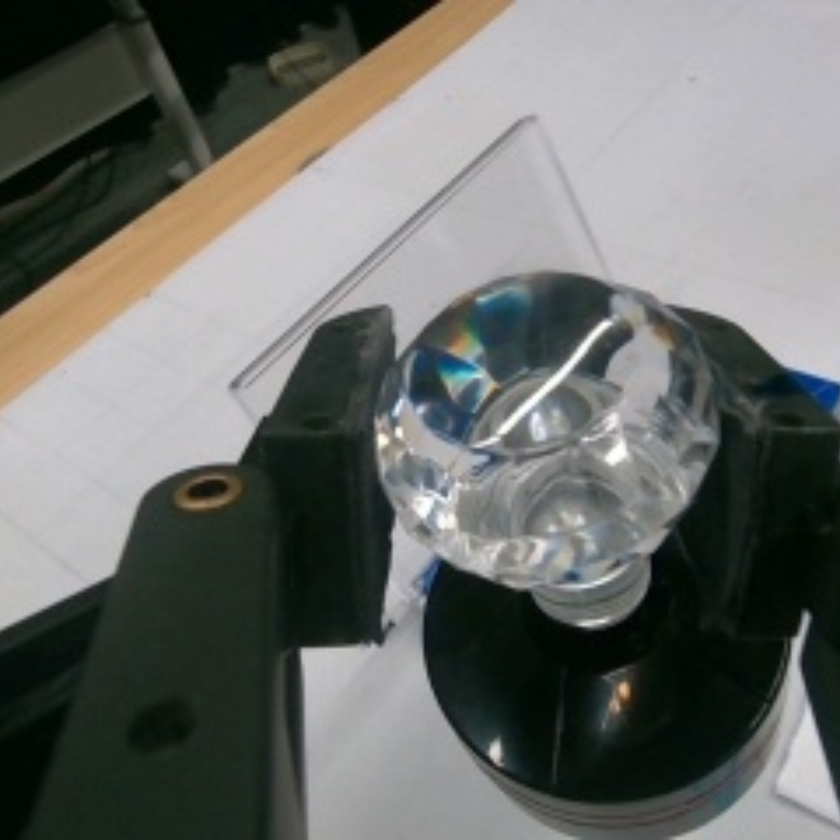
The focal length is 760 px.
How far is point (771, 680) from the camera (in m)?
0.10
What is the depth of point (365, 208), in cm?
39.7
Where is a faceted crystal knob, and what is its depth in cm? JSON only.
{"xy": [547, 421], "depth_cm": 9.0}
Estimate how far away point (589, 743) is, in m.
0.10
